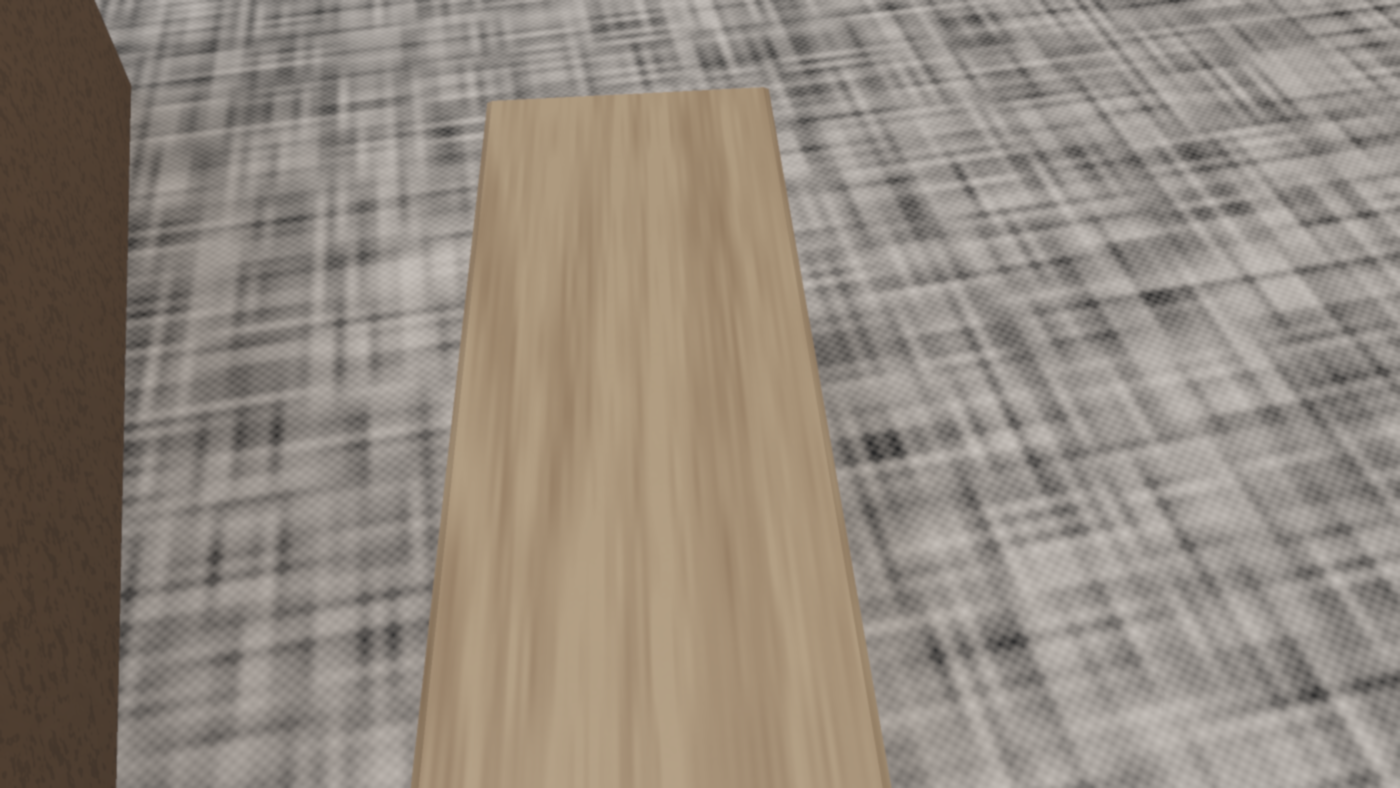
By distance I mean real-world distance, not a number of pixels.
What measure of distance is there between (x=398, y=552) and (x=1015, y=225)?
7.39 inches

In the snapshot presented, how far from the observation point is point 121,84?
14.72 inches

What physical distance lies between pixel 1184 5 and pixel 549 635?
356mm

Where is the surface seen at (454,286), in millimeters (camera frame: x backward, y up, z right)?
(-318, 29, -66)

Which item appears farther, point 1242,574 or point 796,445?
point 1242,574

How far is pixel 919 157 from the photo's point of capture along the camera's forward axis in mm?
352

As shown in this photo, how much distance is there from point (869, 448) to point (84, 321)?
184 mm

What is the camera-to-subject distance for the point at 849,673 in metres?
0.15

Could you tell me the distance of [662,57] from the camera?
39.3 centimetres

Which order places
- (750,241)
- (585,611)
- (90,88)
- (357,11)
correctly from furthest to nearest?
1. (357,11)
2. (90,88)
3. (750,241)
4. (585,611)

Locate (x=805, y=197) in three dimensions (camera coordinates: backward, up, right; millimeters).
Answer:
(-341, 56, 30)

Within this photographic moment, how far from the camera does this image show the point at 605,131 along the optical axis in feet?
0.75

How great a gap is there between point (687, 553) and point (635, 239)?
0.221ft

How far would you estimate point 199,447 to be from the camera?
0.28 metres

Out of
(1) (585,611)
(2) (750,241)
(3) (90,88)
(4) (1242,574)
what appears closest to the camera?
(1) (585,611)

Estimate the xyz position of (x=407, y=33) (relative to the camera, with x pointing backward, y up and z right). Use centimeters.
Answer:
(-40.7, 12.3, -10.0)

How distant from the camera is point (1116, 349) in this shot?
0.30 meters

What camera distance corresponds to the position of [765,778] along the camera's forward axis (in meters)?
0.14

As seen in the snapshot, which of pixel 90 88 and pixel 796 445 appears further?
pixel 90 88

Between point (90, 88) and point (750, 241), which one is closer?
point (750, 241)

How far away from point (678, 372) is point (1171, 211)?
8.11 inches

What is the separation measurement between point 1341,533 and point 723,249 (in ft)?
0.51

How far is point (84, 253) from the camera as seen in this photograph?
28.9 centimetres
